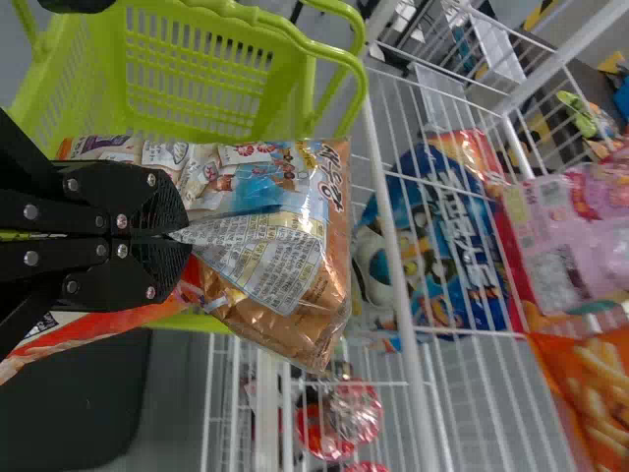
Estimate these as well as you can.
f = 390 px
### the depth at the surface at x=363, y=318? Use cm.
54.7 cm

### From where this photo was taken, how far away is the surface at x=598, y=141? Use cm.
108.2 cm

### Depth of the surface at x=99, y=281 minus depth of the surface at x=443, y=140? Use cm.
-40.8 cm

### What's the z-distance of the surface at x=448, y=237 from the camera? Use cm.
48.0 cm

